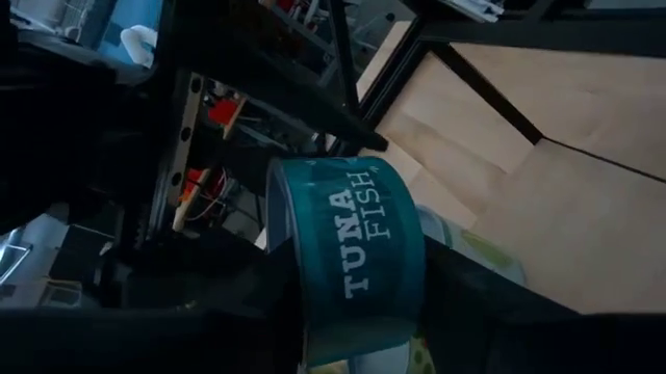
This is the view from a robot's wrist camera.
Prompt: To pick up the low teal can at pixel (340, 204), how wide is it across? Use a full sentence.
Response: Side to side, the width of the low teal can at pixel (340, 204) is about 3.2 centimeters.

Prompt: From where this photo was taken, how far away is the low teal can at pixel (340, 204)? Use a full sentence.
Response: Looking through the camera, the low teal can at pixel (340, 204) is about 8.5 centimeters away.

